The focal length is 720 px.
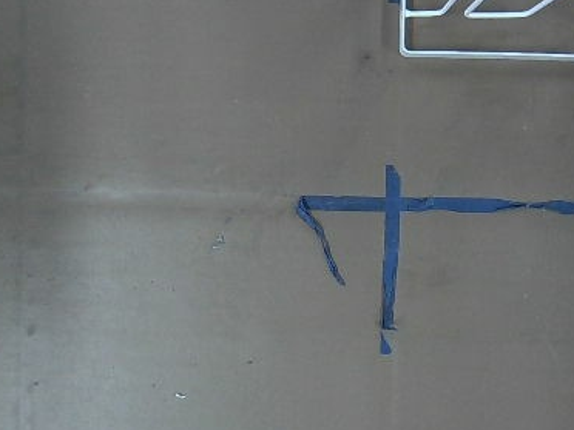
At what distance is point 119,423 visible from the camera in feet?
1.624

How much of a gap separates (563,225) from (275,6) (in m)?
0.243

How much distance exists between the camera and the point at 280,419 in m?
0.491

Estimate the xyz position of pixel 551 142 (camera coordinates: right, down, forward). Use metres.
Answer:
(0.177, -0.049, 0.477)

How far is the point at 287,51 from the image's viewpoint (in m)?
0.482

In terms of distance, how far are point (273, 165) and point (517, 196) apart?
165 millimetres

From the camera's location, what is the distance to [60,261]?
1.615 feet

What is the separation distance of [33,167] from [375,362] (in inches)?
10.54

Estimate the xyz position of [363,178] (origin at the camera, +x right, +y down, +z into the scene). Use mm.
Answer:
(52, -25, 483)

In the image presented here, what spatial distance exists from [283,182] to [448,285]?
0.131 metres

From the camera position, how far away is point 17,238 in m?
0.493

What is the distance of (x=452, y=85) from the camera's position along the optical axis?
1.569ft

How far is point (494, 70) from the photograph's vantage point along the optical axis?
0.477m

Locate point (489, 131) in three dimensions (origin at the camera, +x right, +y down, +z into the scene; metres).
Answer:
(0.136, -0.056, 0.478)

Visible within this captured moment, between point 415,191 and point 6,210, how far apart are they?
10.93 inches

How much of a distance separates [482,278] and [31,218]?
30.8 centimetres

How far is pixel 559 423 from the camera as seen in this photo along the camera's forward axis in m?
0.483

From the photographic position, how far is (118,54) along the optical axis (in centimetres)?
48.6
